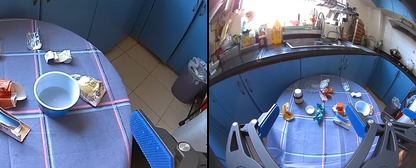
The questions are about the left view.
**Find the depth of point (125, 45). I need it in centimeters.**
159.3 centimeters.

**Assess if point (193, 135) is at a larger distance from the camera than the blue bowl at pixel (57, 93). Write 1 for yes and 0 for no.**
1

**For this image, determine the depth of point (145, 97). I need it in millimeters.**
1278 millimeters.

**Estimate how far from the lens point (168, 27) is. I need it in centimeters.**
136.2 centimeters.

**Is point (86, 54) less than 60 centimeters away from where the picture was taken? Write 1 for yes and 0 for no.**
1

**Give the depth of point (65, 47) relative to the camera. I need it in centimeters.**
45.4 centimeters.

